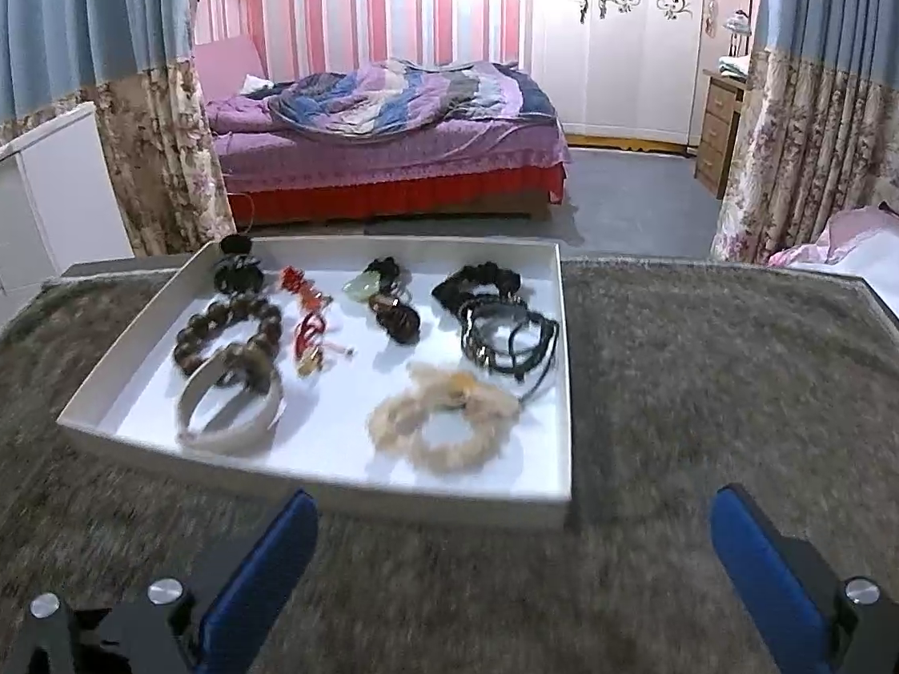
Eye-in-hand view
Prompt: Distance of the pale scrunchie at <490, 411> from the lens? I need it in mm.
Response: About 280 mm.

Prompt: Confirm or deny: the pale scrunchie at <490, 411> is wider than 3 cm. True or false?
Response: True.

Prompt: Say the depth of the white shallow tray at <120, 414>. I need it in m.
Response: I'd estimate 0.273 m.

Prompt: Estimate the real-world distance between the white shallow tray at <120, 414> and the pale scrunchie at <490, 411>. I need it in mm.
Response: Best guess: 272 mm.

